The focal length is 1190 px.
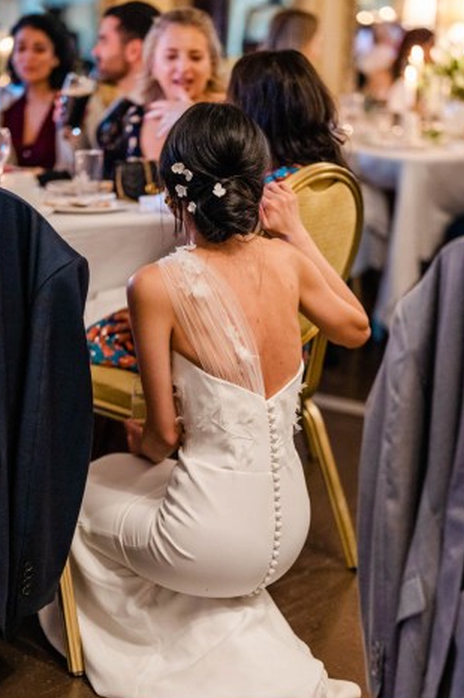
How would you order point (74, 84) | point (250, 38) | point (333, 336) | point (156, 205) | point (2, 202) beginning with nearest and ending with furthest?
point (2, 202) → point (333, 336) → point (156, 205) → point (74, 84) → point (250, 38)

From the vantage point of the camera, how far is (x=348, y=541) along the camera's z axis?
289 cm

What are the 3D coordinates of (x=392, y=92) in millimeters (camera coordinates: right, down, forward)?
(866, -1381, 6402)

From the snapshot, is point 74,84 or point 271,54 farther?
point 74,84

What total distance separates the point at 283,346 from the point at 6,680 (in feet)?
2.77

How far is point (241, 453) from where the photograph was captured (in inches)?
85.5

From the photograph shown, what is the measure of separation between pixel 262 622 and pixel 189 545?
24cm

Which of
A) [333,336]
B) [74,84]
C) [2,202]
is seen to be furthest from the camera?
[74,84]

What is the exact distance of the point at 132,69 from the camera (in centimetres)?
443

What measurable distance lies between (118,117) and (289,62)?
120 centimetres

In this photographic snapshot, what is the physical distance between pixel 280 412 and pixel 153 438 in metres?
0.25

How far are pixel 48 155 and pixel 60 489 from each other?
2533mm

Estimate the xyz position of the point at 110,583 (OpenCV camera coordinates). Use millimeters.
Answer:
(-243, 467, 2356)

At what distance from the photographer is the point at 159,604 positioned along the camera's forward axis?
2303mm

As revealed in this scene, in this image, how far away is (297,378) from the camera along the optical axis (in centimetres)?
226

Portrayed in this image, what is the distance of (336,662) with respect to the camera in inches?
95.3

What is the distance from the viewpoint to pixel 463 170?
5131mm

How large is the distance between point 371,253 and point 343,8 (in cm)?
236

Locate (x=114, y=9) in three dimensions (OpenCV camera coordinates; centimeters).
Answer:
(-44, -128, 449)

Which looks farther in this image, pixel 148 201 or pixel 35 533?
pixel 148 201

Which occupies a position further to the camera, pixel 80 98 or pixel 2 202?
pixel 80 98

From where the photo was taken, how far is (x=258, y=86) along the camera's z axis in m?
2.65

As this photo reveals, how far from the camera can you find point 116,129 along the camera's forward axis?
147 inches
